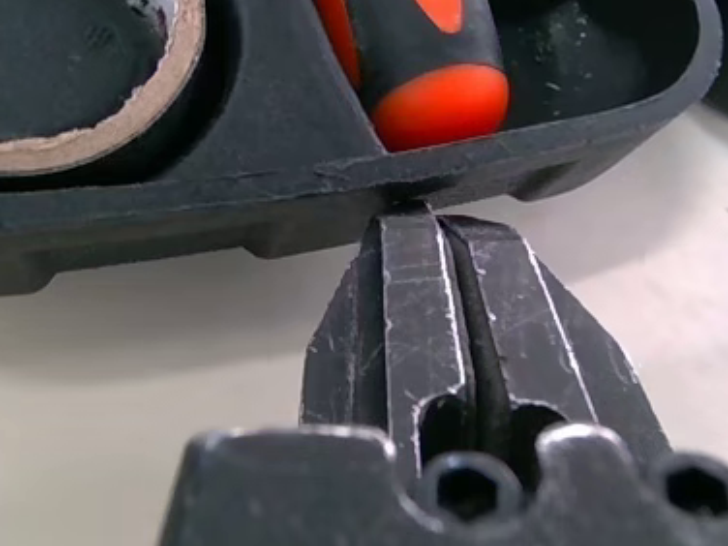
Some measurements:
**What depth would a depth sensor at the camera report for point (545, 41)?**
14.3 cm

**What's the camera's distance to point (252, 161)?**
9.9 cm

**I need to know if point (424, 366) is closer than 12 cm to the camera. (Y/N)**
Y

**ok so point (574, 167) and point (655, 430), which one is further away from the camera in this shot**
point (574, 167)

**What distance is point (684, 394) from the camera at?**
13.0 cm

